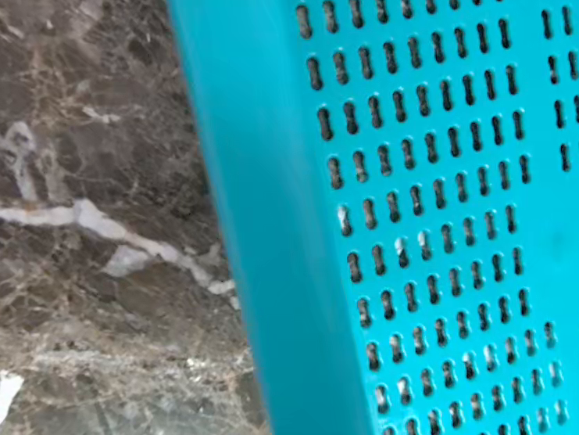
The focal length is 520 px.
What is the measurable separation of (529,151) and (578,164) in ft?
0.07

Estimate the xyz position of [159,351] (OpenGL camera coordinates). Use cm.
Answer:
(-4.1, -4.0, -16.5)

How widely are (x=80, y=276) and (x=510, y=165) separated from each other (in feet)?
0.48

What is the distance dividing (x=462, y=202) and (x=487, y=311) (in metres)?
0.04

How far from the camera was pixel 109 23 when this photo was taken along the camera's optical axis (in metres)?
0.16

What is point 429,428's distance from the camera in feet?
0.59

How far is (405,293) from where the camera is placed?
178 millimetres

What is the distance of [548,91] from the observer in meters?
0.19

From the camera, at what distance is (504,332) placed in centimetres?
18.4

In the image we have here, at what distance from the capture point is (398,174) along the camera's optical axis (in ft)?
0.57

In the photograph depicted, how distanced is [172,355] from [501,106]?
0.446ft

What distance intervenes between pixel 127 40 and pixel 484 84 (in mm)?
117

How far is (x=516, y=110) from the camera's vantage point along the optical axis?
18.4cm

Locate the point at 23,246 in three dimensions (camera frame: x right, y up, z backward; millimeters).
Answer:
(-77, -9, -155)

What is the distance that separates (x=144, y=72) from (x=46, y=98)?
0.03 m

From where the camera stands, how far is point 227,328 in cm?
17.1

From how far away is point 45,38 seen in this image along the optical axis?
0.15m

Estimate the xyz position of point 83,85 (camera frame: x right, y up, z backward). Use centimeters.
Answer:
(-5.9, 3.5, -15.8)
